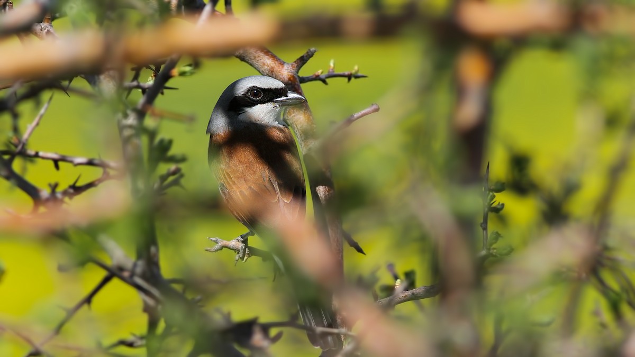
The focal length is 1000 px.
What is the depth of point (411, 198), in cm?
26.8
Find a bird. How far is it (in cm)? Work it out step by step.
Location: (266, 179)
Endpoints: (235, 81), (323, 354)
Span in pixels = √((323 - 235)² + (354 - 81)²) = 287 px
Physical span ≈ 15.5 cm
Distance from the camera = focal length · physical span / span in pixels = 1000 · 15.5 / 287 = 54.0 cm
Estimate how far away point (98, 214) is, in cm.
27.8
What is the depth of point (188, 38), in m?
0.263
